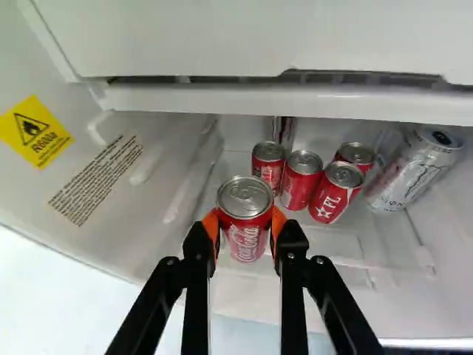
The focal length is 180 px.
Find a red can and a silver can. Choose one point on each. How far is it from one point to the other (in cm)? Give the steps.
Red can: at (342, 179), depth ≈ 24.9 cm
Silver can: at (431, 149), depth ≈ 21.4 cm
Difference in the image plane ≈ 10.0 cm
Depth difference = 24.9 − 21.4 = 3.5 cm
Straight-line distance = √(difference in the image plane² + depth difference²) = √(10.0² + 3.5²) = 10.6 cm
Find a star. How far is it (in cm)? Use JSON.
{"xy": [322, 214], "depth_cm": 29.6}
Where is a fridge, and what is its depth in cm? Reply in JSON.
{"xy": [158, 94], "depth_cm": 12.0}
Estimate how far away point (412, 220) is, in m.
0.303
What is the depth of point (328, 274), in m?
0.112
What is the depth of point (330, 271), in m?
0.114
